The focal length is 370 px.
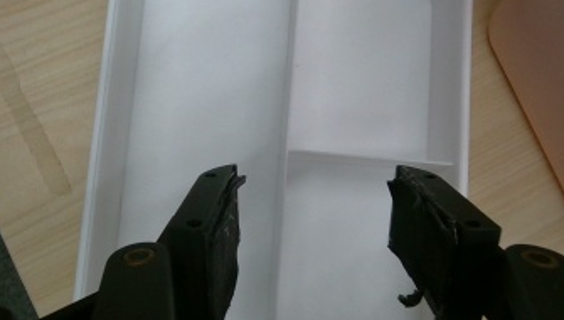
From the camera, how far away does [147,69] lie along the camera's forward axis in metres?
0.181

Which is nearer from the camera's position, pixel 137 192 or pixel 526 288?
pixel 526 288

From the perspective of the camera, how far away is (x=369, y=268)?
7.02 inches

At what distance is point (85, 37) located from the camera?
0.590 feet

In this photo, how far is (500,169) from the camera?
0.626ft

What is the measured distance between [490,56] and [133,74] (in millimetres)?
187

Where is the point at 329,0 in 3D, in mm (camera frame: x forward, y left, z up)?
(194, -25, 83)

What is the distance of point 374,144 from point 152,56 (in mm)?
119

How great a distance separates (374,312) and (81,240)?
5.39 inches

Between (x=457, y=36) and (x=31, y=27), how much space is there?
21.5 centimetres

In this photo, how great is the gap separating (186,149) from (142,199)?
32 mm

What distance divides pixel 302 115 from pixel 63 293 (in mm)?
140

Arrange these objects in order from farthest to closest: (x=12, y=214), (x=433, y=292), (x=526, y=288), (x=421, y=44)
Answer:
(x=421, y=44) > (x=12, y=214) > (x=433, y=292) > (x=526, y=288)

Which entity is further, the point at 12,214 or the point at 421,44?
the point at 421,44

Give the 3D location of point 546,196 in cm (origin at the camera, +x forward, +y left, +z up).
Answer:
(19.1, -14.1, -1.9)

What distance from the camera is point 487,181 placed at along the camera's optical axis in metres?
0.189

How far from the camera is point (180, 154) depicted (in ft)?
0.583

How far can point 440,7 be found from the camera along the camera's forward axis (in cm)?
19.9

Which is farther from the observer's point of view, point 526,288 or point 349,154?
point 349,154

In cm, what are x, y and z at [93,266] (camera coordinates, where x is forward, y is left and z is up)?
(15.2, 7.9, -4.5)

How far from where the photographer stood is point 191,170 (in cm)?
17.7

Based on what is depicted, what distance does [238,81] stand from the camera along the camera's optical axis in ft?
0.604

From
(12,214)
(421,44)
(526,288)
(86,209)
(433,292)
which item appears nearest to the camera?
(526,288)
